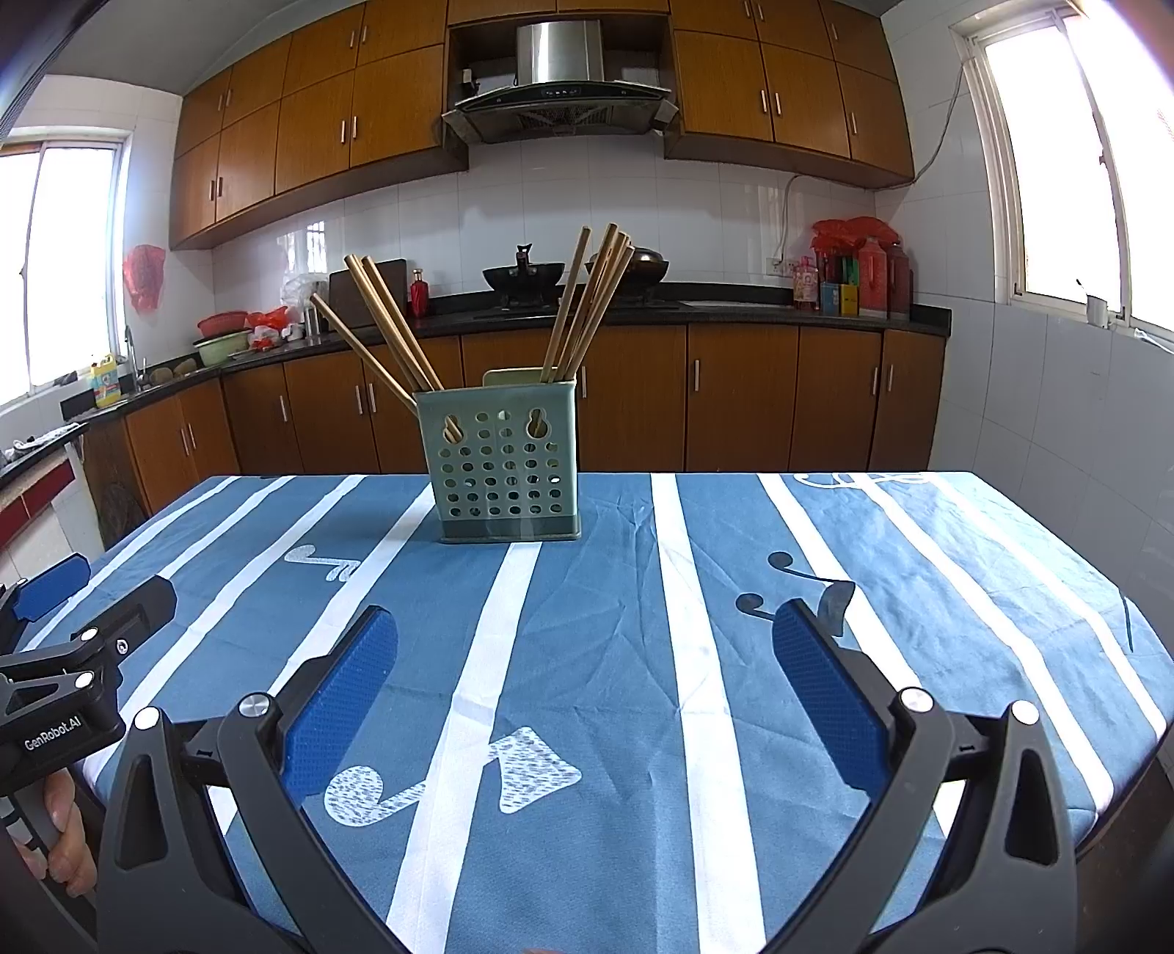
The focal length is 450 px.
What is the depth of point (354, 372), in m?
1.415
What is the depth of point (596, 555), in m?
0.368
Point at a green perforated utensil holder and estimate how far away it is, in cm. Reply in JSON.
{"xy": [507, 481], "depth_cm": 37.1}
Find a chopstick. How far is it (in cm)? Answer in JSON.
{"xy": [552, 359], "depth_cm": 32.2}
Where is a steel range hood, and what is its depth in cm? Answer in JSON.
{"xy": [560, 94], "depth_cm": 115.4}
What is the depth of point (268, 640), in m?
0.259
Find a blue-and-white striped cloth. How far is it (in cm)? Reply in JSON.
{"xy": [588, 756], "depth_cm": 19.5}
